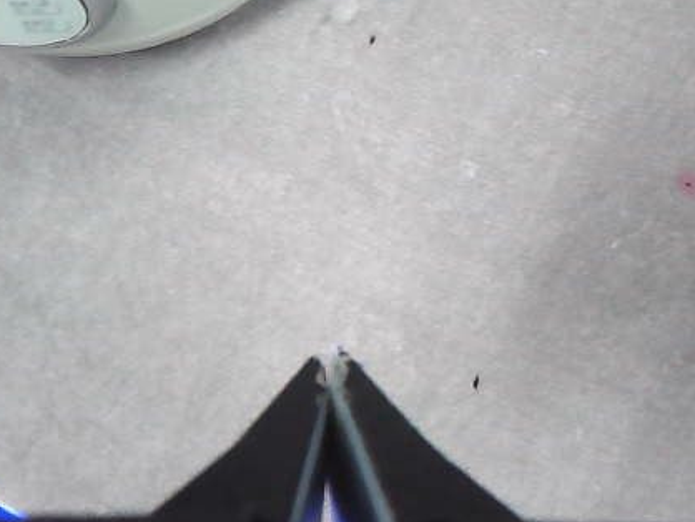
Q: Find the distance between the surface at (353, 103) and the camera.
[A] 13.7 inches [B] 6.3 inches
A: [A] 13.7 inches
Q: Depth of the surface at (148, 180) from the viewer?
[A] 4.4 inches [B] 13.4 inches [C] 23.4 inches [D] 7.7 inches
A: [B] 13.4 inches
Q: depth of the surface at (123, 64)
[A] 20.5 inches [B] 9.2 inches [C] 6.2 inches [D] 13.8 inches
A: [D] 13.8 inches
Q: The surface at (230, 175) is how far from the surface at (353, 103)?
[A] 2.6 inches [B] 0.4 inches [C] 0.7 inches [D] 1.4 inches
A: [A] 2.6 inches
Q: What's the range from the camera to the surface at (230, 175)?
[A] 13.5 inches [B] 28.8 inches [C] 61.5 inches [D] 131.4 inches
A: [A] 13.5 inches
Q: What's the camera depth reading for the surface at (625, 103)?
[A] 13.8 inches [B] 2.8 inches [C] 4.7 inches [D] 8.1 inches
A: [A] 13.8 inches
